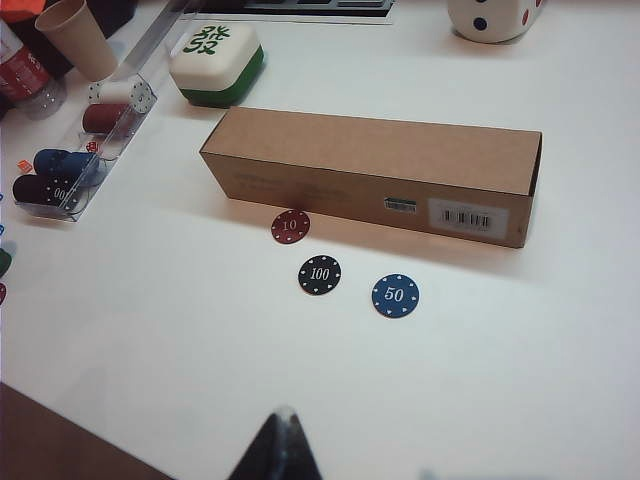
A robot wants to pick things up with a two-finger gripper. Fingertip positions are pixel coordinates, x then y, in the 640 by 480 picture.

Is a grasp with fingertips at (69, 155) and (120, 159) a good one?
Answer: Yes

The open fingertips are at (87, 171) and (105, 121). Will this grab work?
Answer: No

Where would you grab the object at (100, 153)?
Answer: [[72, 146], [119, 157]]

